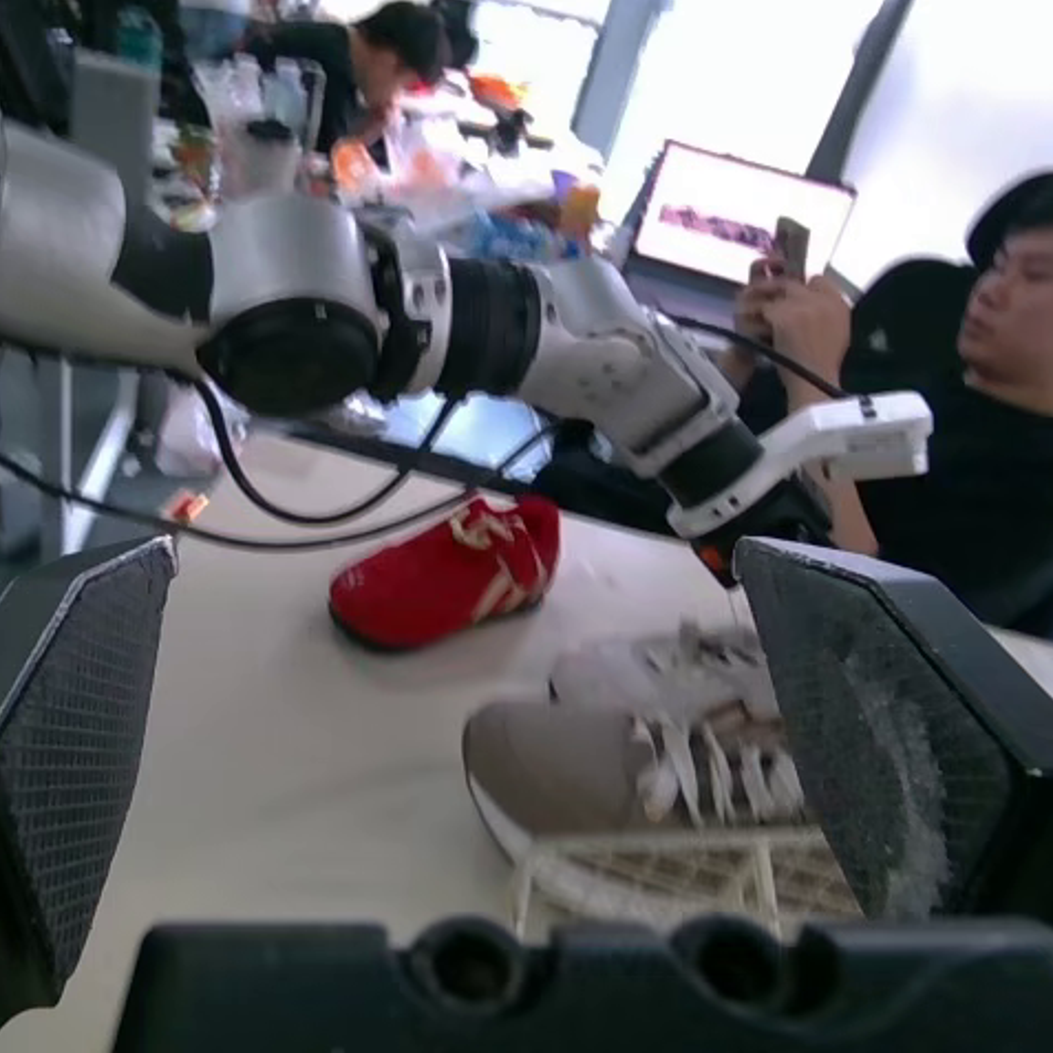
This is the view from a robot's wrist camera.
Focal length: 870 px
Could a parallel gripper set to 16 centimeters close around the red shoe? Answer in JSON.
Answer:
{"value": true}
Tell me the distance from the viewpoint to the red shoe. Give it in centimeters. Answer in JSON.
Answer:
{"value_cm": 51.9}
